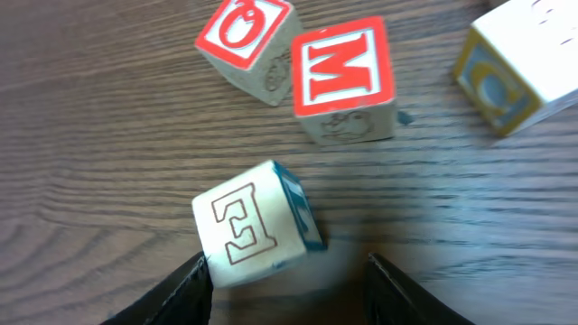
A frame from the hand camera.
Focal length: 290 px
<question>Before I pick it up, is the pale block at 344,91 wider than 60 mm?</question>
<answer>No.</answer>
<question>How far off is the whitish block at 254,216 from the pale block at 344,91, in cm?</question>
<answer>That's roughly 4.6 cm.</answer>
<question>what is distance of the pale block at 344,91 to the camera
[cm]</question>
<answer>Roughly 8.8 cm from the viewpoint.</answer>
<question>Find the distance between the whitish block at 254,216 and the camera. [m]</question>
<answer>Roughly 0.087 m from the viewpoint.</answer>
